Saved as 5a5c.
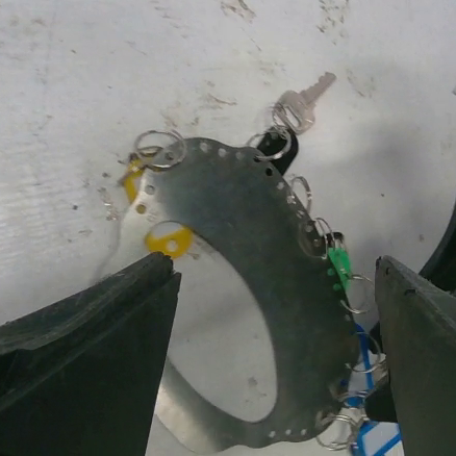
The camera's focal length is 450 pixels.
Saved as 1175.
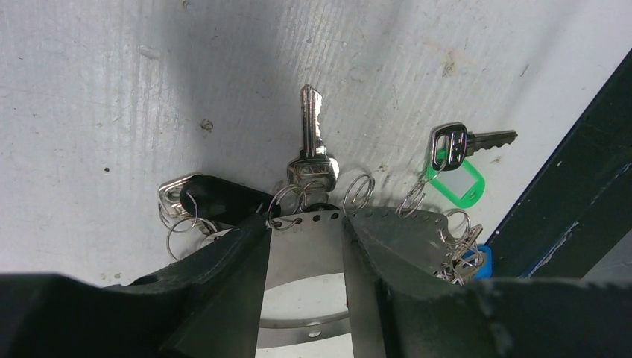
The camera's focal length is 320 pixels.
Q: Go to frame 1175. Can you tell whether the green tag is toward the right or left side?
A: Right.
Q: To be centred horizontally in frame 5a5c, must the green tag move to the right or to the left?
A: Left.
